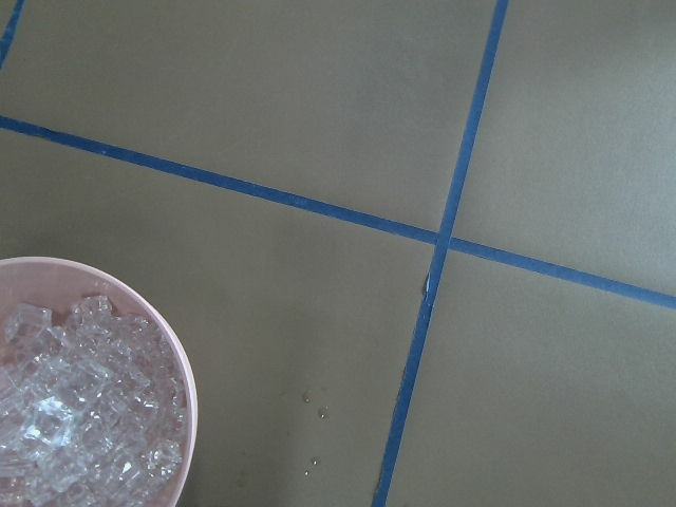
<question>depth of point <483, 124>
(in centimeters)</question>
<answer>Roughly 41.5 centimeters.</answer>
<question>Point <395, 16> to point <413, 34>, how far in centimeters?</question>
<answer>Roughly 2.3 centimeters.</answer>
<question>Is point <135, 373> more in the foreground than point <114, 180>?</question>
<answer>Yes.</answer>
<question>Could you estimate how far point <395, 16> is from the camera in centimeters?</question>
<answer>Roughly 42.8 centimeters.</answer>
<question>From where this photo was taken, how far away is point <413, 34> in centimeters?</question>
<answer>Roughly 42.6 centimeters.</answer>
<question>Could you estimate how far point <476, 278> is from the camera in centimeters?</question>
<answer>Roughly 39.7 centimeters.</answer>
<question>In three-dimensional space, how far apart are point <476, 278> and point <114, 180> in centimeters?</question>
<answer>Roughly 30.7 centimeters.</answer>
